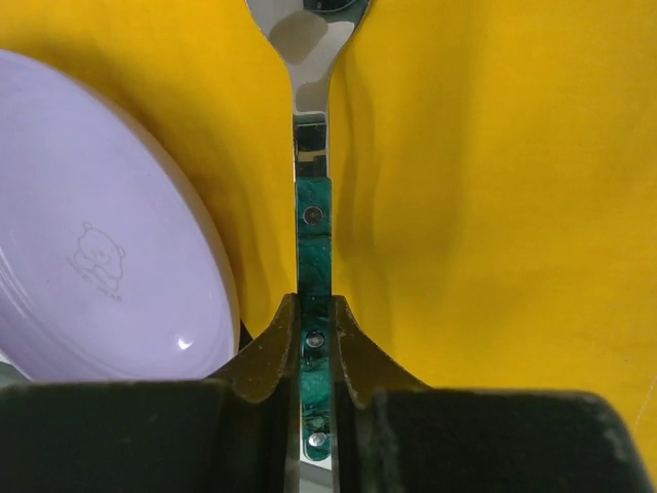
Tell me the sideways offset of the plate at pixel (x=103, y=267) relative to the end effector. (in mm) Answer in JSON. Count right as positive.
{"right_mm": -117}
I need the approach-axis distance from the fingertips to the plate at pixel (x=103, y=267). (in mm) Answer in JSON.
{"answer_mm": 50}
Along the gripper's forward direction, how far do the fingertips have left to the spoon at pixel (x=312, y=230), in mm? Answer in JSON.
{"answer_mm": 10}
